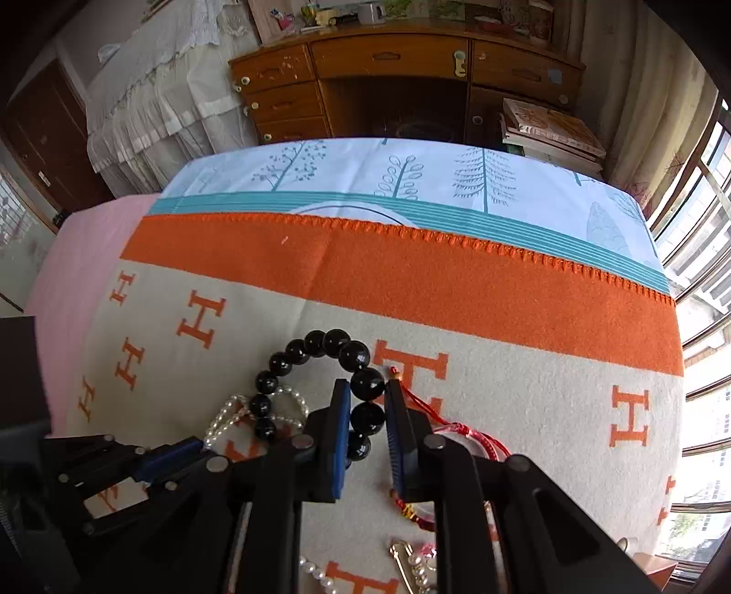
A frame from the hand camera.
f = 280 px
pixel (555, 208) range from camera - 0.20 m.
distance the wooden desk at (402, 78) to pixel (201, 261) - 0.88 m.
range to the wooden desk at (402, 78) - 0.66 m.
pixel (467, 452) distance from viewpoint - 0.07 m.
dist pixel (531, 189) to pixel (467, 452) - 0.26 m.
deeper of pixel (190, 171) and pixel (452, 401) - Pixel (190, 171).
